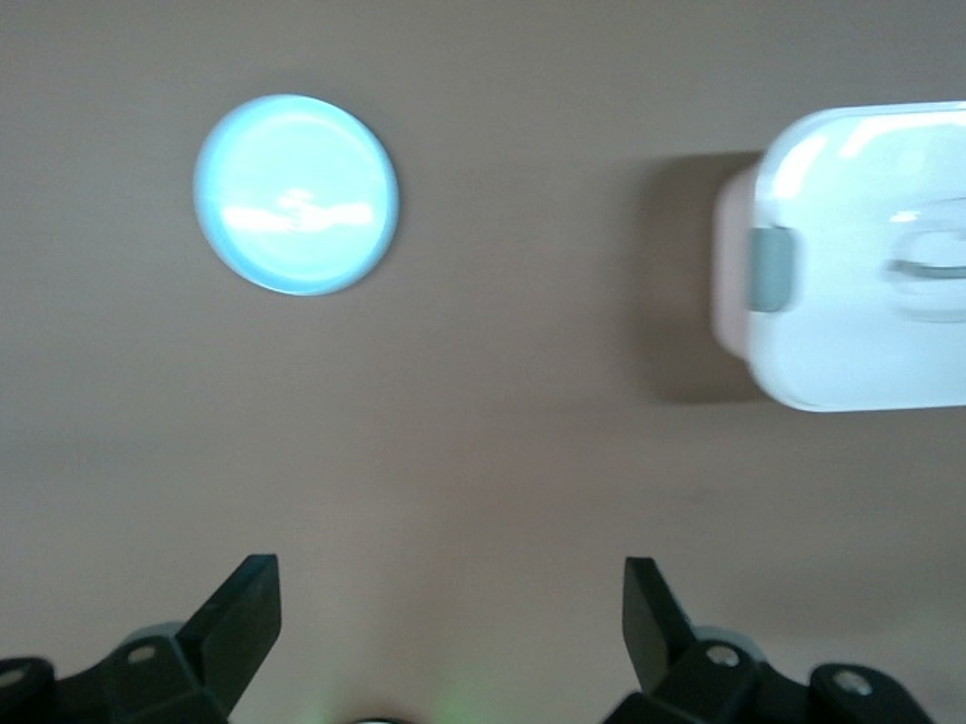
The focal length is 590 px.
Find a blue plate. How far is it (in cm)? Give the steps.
Position in the image: (298, 193)
Edges: (193, 195), (397, 195)
Apparent span = 397 - 193 = 204 px
Actual span ≈ 19.7 cm
Distance from the camera = focal length · actual span / apparent span = 590 · 19.7 / 204 = 57.0 cm
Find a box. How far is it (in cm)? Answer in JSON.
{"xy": [846, 257], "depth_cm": 45.4}
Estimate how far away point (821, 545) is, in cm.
67.1
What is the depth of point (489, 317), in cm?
60.7
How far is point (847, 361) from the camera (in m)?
0.47
